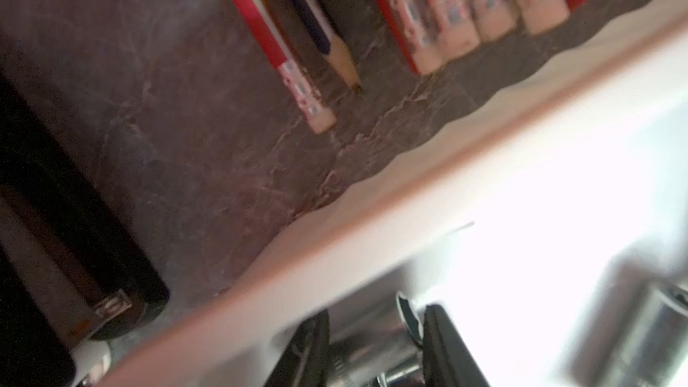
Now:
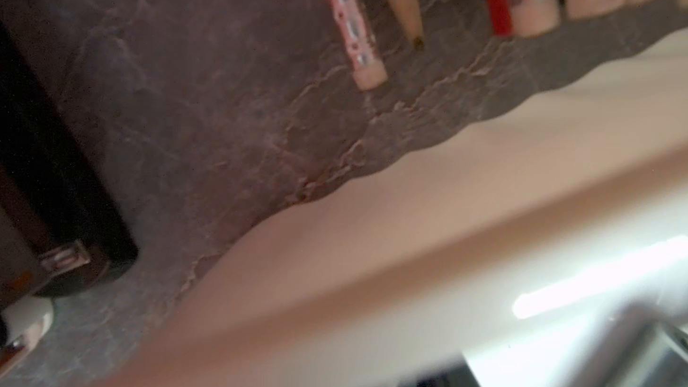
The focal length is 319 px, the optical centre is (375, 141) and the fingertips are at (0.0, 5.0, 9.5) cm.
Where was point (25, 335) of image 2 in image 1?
[90, 374]
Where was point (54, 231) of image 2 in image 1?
[102, 285]
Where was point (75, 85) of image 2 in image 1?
[104, 166]
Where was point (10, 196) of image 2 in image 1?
[67, 262]
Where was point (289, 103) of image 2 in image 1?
[270, 150]
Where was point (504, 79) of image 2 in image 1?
[443, 99]
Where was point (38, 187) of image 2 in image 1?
[87, 251]
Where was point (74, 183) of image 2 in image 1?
[113, 244]
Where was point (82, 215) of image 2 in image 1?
[121, 269]
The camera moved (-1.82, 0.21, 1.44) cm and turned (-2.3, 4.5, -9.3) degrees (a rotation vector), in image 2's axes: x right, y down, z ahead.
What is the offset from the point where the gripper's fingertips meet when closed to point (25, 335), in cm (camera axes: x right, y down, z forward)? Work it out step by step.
Same point in image 1: (90, 374)
Lens distortion: small, but non-square pixels can throw off triangulation
Estimated depth ≈ 9.3 cm
Right of the camera ≈ -10.3 cm
Down from the camera ≈ 5.3 cm
Offset = (right, down, depth) - fingertips = (-10.3, 5.3, 9.3) - (0.0, 5.0, 9.5) = (-10.3, 0.3, -0.2) cm
If I closed now, would that point be between the fingertips? no
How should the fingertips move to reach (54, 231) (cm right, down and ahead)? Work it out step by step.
Same point in image 1: (102, 285)
Lens distortion: small, but non-square pixels can throw off triangulation
Estimated depth ≈ 8.2 cm
Right of the camera = (x - centre x) · depth / focal length = (54 - 375) · 8.2 / 319 = -8.3 cm
Down from the camera = (y - centre y) · depth / focal length = (231 - 141) · 8.2 / 319 = 2.3 cm
Offset = (right, down, depth) - fingertips = (-8.3, 2.3, 8.2) - (0.0, 5.0, 9.5) = (-8.3, -2.7, -1.3) cm
If I closed now, would that point be between the fingertips? no
